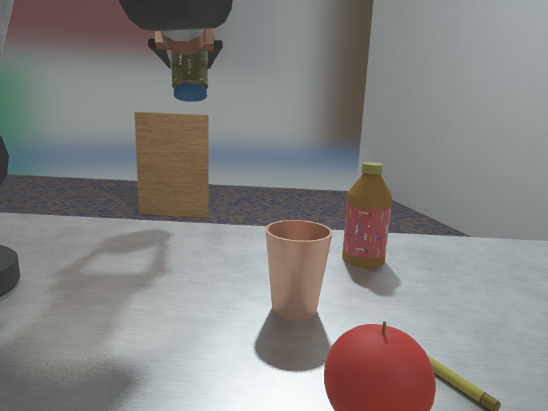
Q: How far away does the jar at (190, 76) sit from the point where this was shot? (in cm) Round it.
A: ~77 centimeters
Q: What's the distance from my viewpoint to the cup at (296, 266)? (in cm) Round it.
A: ~45 centimeters
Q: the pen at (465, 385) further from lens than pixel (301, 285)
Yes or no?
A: no
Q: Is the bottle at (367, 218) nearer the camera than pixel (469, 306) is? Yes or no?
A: no
